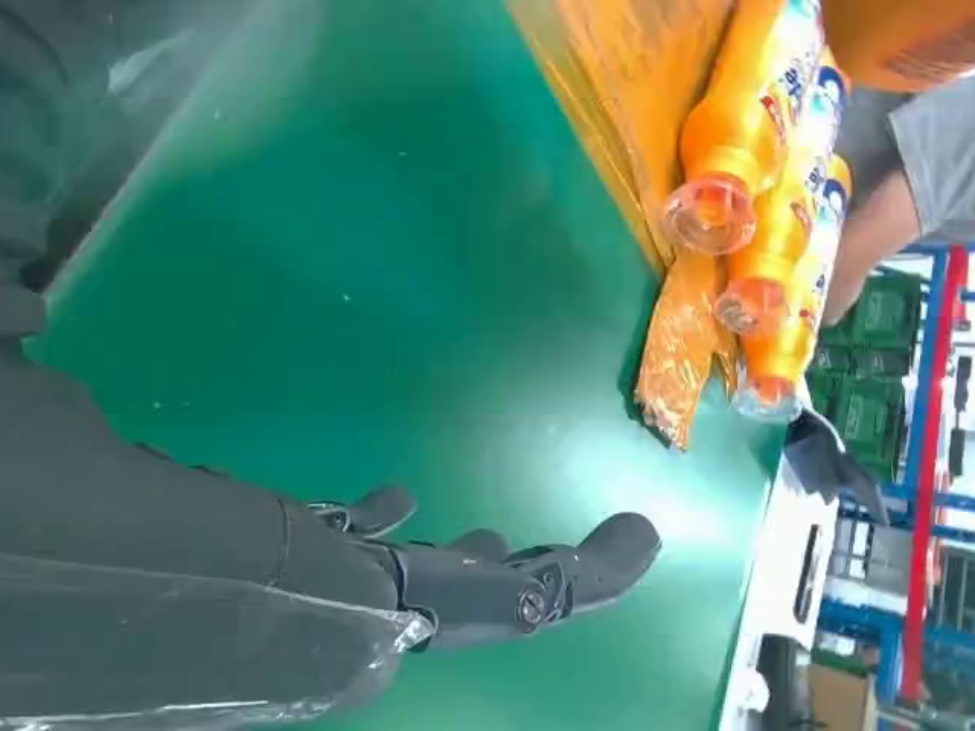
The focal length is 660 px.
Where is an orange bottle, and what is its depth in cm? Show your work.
Location: (751, 308)
Endpoints: (746, 332), (812, 84)
Size in pixels = √((812 − 746)² + (332 − 84)²) = 257 px
Real size ≈ 22.4 cm
Distance from the camera = focal length × real size ÷ size in pixels = 660 × 22.4 ÷ 257 = 57.5 cm
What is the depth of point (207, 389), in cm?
21.8
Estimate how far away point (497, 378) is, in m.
0.35
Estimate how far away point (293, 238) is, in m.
0.24
